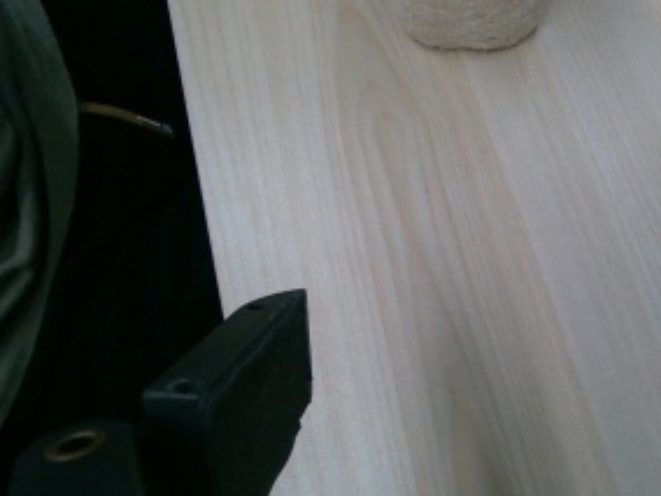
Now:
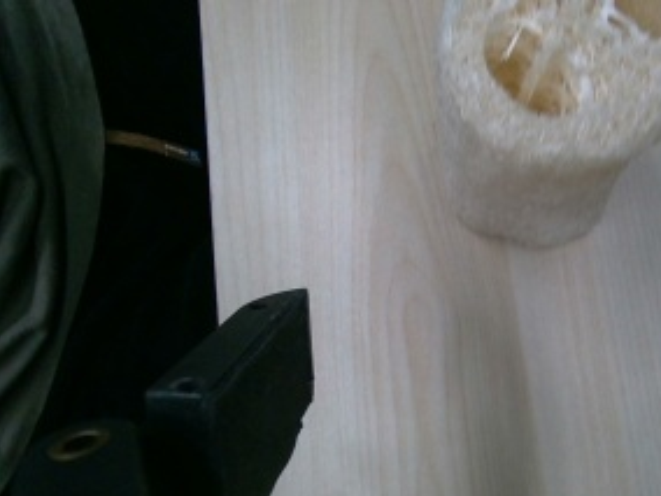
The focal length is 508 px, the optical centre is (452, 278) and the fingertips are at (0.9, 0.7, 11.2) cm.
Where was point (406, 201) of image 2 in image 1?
[362, 36]
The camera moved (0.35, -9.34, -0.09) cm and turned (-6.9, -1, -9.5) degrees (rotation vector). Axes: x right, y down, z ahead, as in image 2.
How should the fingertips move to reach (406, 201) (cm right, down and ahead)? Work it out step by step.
Match in image 1: (362, 36)
Lens distortion: small
Without the rotation = (362, 36) rotated by (6.9, 1, 9.5) degrees = (414, -55)
Shift in y = -55 - 201 = -256 px
Pixels from centre = -55 - 278 = -333 px
Depth = (focal length * move down - pixels from centre * move ahead) / shift = (508 * (-9.34) - (-333) * (-0.09)) / (-256) = (-4744.72 - 29.97) / (-256) = -4774.69 / (-256) = 18.7 cm
Right of the camera = (x - centre x) * depth / focal length = (406 - 452) * 18.7 / 508 = -1.7 cm
Down from the camera = (y - centre y) * depth / focal length = (201 - 278) * 18.7 / 508 = -2.8 cm
Offset = (right, down, depth) - fingertips = (-1.7, -2.8, 18.7) - (0.9, 0.7, 11.2) = (-2.6, -3.5, 7.5) cm
Is that point where the fingertips would close? no
